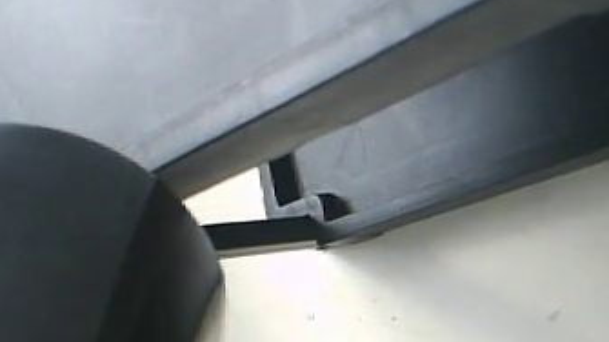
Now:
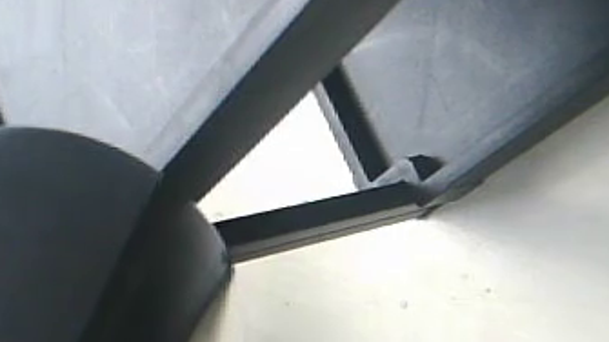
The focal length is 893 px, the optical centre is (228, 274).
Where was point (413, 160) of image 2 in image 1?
[322, 198]
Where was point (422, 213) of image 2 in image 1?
[317, 247]
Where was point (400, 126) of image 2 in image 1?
[319, 160]
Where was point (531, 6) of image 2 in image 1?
[461, 79]
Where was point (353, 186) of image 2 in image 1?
[264, 207]
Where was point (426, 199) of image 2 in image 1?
[327, 239]
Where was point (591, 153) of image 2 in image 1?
[488, 231]
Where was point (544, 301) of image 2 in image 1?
out of view
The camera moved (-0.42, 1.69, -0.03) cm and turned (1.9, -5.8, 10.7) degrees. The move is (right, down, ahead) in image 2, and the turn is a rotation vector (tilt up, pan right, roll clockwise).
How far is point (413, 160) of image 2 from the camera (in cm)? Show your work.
In image 1: (322, 198)
Lens distortion: small
With the camera's turn undone = (322, 198) rotated by (-1.9, 5.8, -10.7) degrees = (401, 202)
Disparity in y = 202 - 160 = 42 px
Pixels from centre = 202 - 274 = -72 px
Depth = (focal length * move down - pixels from centre * move ahead) / disparity = (893 * 1.69 - (-72) * (-0.03)) / 42 = (1509.17 - 2.16) / 42 = 1507.01 / 42 = 35.9 cm
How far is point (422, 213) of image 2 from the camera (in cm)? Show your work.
In image 1: (317, 247)
Lens distortion: small
With the camera's turn undone = (317, 247) rotated by (-1.9, 5.8, -10.7) degrees = (405, 252)
Disparity in y = 252 - 213 = 39 px
Pixels from centre = 252 - 274 = -22 px
Depth = (focal length * move down - pixels from centre * move ahead) / disparity = (893 * 1.69 - (-22) * (-0.03)) / 39 = (1509.17 - 0.66) / 39 = 1508.51 / 39 = 38.7 cm
